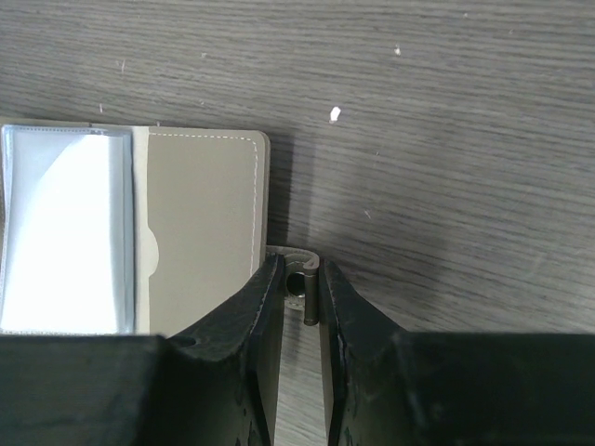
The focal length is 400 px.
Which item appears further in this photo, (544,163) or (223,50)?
(223,50)

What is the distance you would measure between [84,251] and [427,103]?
150 millimetres

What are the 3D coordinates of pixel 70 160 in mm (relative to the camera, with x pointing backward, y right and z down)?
(-170, -95, -26)

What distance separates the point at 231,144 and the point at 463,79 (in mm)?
81

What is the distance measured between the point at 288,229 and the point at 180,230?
0.145 feet

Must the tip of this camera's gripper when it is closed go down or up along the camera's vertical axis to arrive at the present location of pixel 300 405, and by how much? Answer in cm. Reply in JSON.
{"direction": "down", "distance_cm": 5.8}

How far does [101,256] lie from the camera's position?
0.173m

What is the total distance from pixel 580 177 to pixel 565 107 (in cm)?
2.1

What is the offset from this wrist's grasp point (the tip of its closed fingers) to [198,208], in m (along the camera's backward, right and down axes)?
(-0.008, -0.039, -0.023)

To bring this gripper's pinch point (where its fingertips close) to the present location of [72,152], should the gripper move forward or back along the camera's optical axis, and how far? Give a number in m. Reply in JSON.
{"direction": "forward", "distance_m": 0.020}

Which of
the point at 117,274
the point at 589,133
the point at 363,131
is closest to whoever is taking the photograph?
the point at 589,133

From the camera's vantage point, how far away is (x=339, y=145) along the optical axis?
0.144 m

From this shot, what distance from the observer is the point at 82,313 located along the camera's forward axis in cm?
18.0

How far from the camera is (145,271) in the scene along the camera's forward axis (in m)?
0.175

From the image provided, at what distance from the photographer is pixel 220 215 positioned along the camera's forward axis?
0.154 m

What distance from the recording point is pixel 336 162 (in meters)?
0.145

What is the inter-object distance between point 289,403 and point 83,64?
0.590 ft

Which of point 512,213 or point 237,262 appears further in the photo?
point 237,262

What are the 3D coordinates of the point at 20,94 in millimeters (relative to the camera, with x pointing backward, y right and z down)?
(-209, -143, -66)

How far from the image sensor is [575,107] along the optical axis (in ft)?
0.374

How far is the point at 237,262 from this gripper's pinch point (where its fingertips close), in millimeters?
25

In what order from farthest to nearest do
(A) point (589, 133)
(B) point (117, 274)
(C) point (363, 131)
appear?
1. (B) point (117, 274)
2. (C) point (363, 131)
3. (A) point (589, 133)

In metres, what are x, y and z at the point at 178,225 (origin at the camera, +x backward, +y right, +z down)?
(-0.163, -0.048, 0.001)

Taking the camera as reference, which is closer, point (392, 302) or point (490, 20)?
point (490, 20)

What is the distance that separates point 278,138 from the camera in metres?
0.154

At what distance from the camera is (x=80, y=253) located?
0.175 m

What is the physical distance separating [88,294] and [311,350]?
0.101 metres
